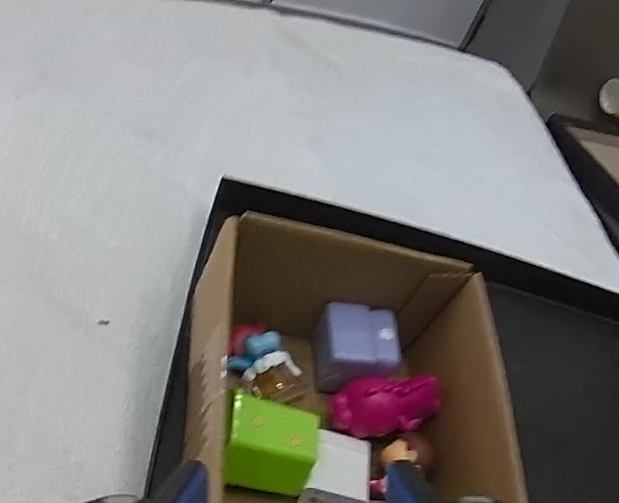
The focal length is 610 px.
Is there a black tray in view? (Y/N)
Y
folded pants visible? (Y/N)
N
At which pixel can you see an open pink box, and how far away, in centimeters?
not in this picture
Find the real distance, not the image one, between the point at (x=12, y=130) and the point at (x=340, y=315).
33.6 centimeters
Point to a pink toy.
(x=385, y=404)
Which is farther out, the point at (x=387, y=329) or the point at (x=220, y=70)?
the point at (x=220, y=70)
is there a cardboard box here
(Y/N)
Y
